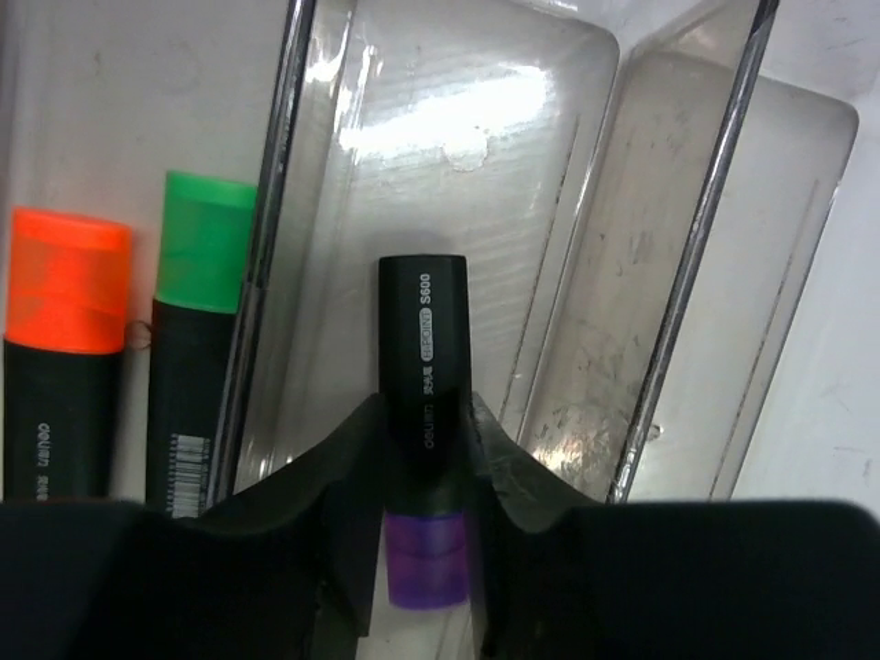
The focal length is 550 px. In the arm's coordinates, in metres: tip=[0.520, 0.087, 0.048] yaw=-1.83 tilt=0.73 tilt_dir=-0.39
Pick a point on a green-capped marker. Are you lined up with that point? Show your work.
Green-capped marker: pixel (209, 212)
Spot straight below the gripper: (423, 404)
Gap right in the picture ≈ -0.052 m
Gap up in the picture ≈ 0.051 m
Picture right, in the arm's axes = (cos(yaw), sin(yaw)) = (cos(-1.83), sin(-1.83)) = (-0.256, -0.967)
Picture up, in the arm's axes = (-sin(yaw), cos(yaw)) = (0.967, -0.256)
Move = gap right · picture right + gap up · picture up = -0.052 · (-0.256, -0.967) + 0.051 · (0.967, -0.256) = (0.063, 0.037) m
Goal = tip + move = (0.520, 0.087) + (0.063, 0.037) = (0.583, 0.124) m
Distance to move = √(0.063² + 0.037²) = 0.073 m
Lined up (within 0.02 m)? 0.073 ≥ 0.02, so no
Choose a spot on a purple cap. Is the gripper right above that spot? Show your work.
Purple cap: pixel (426, 549)
Spot straight below the gripper: (423, 404)
Gap right in the picture ≈ -0.001 m
Gap up in the picture ≈ -0.034 m
Picture right, in the arm's axes = (cos(yaw), sin(yaw)) = (cos(-1.83), sin(-1.83)) = (-0.256, -0.967)
Picture up, in the arm's axes = (-sin(yaw), cos(yaw)) = (0.967, -0.256)
Move = gap right · picture right + gap up · picture up = -0.001 · (-0.256, -0.967) + (-0.034) · (0.967, -0.256) = (-0.033, 0.010) m
Goal = tip + move = (0.520, 0.087) + (-0.033, 0.010) = (0.487, 0.097) m
Distance to move = √((-0.033)² + 0.010²) = 0.034 m
Lined up (within 0.02 m)? 0.034 ≥ 0.02, so no
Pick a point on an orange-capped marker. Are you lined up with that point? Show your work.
Orange-capped marker: pixel (72, 260)
Spot straight below the gripper: (423, 404)
Gap right in the picture ≈ -0.083 m
Gap up in the picture ≈ 0.041 m
Picture right, in the arm's axes = (cos(yaw), sin(yaw)) = (cos(-1.83), sin(-1.83)) = (-0.256, -0.967)
Picture up, in the arm's axes = (-sin(yaw), cos(yaw)) = (0.967, -0.256)
Move = gap right · picture right + gap up · picture up = -0.083 · (-0.256, -0.967) + 0.041 · (0.967, -0.256) = (0.061, 0.070) m
Goal = tip + move = (0.520, 0.087) + (0.061, 0.070) = (0.581, 0.157) m
Distance to move = √(0.061² + 0.070²) = 0.093 m
Lined up (within 0.02 m)? 0.093 ≥ 0.02, so no
